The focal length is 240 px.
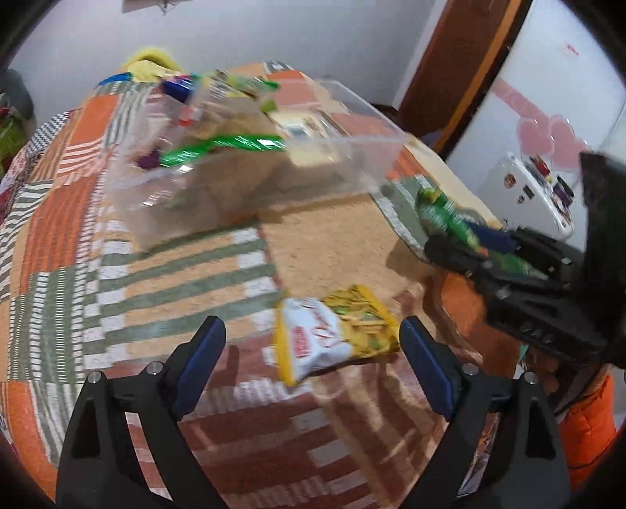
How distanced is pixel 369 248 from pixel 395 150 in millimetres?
95

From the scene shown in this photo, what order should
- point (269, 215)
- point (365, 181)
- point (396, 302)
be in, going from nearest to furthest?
point (396, 302) → point (269, 215) → point (365, 181)

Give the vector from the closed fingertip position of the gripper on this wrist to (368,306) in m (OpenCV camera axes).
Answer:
(0.035, -0.001, 0.017)

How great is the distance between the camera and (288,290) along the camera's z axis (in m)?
0.17

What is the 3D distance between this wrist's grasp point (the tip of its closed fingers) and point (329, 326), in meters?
0.01

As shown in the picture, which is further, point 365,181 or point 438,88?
point 438,88

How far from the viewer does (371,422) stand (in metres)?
0.12

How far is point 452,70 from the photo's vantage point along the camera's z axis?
4.117 feet

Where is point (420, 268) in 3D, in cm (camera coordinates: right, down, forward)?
(9.0, 1.3, 19.0)

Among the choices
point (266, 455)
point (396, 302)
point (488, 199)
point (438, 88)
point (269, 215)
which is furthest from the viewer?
point (438, 88)

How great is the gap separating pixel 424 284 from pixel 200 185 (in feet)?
0.61

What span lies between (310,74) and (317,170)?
1747 mm

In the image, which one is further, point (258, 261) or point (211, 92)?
point (258, 261)

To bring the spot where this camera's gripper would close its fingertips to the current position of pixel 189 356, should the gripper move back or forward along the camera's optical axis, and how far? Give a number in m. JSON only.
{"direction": "back", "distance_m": 0.055}

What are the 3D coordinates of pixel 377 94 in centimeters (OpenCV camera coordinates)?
(58.8, -145.5, 180.4)

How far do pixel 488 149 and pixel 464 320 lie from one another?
1.17 m

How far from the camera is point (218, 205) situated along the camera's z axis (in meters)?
0.18

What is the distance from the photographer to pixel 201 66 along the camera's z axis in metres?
1.02

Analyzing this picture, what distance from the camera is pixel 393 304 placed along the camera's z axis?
0.540ft

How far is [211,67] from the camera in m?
1.06

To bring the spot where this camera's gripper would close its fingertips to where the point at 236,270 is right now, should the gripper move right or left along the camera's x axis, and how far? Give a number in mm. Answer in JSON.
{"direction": "left", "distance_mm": 56}

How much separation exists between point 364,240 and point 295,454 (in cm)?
17.1

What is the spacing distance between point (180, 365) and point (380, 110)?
2.47m

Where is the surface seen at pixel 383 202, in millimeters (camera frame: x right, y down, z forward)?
(73, -53, 240)

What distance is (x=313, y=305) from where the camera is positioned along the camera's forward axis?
5.43 inches

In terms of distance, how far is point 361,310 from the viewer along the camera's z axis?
0.14 meters

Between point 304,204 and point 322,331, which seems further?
point 304,204
